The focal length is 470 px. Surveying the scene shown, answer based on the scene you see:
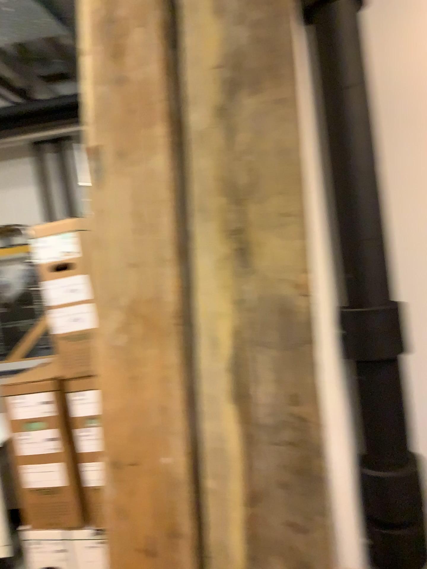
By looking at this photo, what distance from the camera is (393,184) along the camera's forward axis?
1507mm

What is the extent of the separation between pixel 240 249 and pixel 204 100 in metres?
0.36

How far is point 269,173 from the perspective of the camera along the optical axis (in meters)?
1.05

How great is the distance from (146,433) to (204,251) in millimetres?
485

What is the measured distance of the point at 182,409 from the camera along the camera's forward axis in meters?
1.11

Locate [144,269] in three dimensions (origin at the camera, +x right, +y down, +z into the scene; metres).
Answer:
(-0.17, -0.02, 1.19)

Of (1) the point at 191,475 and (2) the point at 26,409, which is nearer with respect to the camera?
(1) the point at 191,475

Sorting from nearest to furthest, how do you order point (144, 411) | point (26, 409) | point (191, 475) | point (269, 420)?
1. point (269, 420)
2. point (191, 475)
3. point (144, 411)
4. point (26, 409)

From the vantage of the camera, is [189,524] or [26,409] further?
[26,409]

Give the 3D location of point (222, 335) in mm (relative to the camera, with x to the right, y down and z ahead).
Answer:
(22, 129, 1062)

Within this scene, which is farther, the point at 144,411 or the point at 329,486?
the point at 144,411

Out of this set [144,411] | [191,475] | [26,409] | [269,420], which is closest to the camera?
[269,420]

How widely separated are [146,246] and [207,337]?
0.29 meters

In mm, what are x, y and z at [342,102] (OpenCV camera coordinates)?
(405, -549, 1472)

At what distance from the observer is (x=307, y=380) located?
1.00m

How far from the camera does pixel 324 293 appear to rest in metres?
1.07

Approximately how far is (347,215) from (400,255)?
381 mm

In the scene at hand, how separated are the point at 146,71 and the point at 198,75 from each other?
0.16 meters

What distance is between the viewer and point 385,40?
146 centimetres

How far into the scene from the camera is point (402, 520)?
162cm

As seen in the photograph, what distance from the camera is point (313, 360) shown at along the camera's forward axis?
100 centimetres

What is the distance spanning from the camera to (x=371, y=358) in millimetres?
1344

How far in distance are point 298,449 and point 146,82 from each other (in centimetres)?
95
